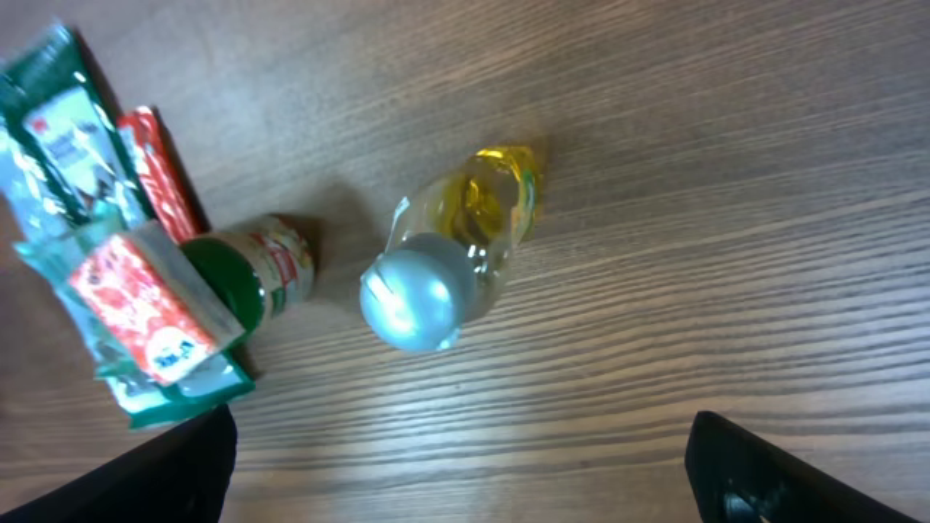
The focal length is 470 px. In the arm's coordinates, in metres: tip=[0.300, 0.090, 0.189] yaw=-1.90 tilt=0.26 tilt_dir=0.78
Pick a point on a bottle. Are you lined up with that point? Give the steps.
Bottle: pixel (433, 281)
Going straight down, the gripper lands at: (539, 218)
Gap right in the image ≈ -0.017 m
Gap up in the image ≈ 0.018 m, ignoring height (the point only appears below the landing spot because of the viewpoint)
Image right, in the arm's axes = (cos(yaw), sin(yaw)) = (cos(-1.90), sin(-1.90)) = (-0.323, -0.946)
Image up, in the arm's axes = (-sin(yaw), cos(yaw)) = (0.946, -0.323)
Move = gap right × image right + gap up × image up = -0.017 × (-0.323, -0.946) + 0.018 × (0.946, -0.323) = (0.023, 0.010) m
Target = tip + move = (0.300, 0.090) + (0.023, 0.010) = (0.323, 0.100) m
Length of the move = √(0.023² + 0.010²) = 0.025 m
Lined up (within 0.02 m)? 0.025 ≥ 0.02, so no
